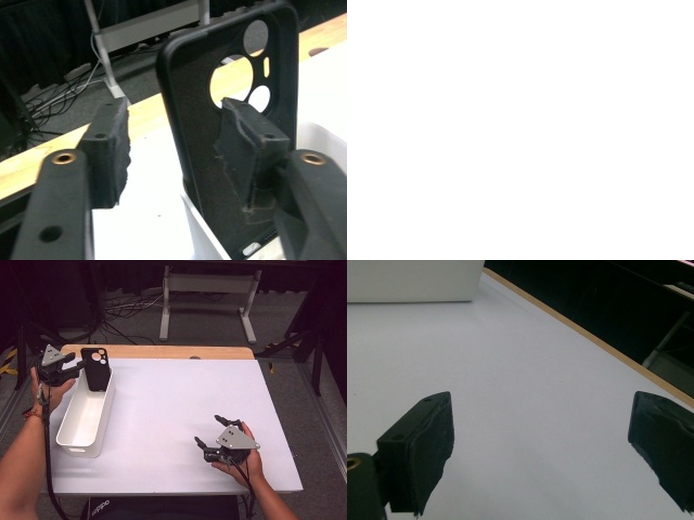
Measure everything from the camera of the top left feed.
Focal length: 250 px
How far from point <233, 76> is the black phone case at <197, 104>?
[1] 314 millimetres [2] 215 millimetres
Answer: 1
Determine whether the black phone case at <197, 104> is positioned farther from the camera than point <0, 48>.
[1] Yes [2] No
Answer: 2
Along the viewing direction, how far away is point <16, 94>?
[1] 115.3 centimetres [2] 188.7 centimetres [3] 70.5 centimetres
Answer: 1
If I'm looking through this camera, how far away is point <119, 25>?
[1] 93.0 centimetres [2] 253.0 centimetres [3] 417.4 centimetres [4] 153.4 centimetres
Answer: 4
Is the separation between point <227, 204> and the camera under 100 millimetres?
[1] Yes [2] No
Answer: 2
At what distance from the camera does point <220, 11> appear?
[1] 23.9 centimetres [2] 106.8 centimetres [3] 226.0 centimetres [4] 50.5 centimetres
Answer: 3
